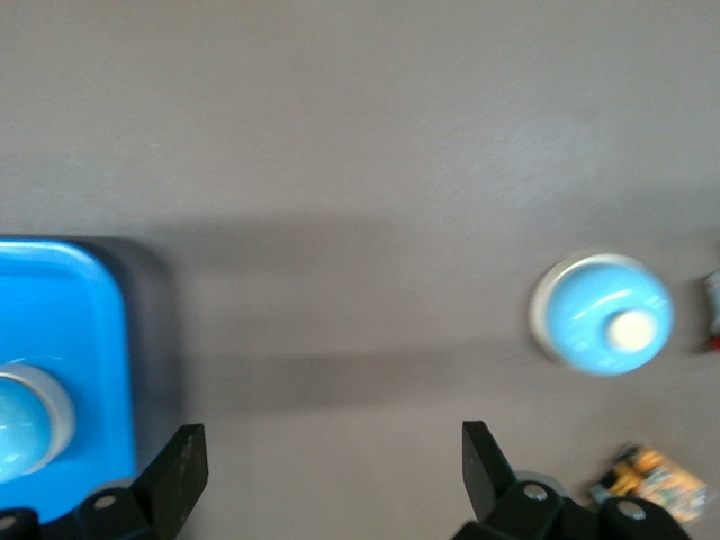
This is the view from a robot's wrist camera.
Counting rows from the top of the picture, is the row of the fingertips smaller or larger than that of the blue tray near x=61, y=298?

larger

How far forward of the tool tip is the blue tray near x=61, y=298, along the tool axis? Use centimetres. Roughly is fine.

9 centimetres

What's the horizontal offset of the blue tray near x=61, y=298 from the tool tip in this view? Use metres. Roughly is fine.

left by 0.16 metres

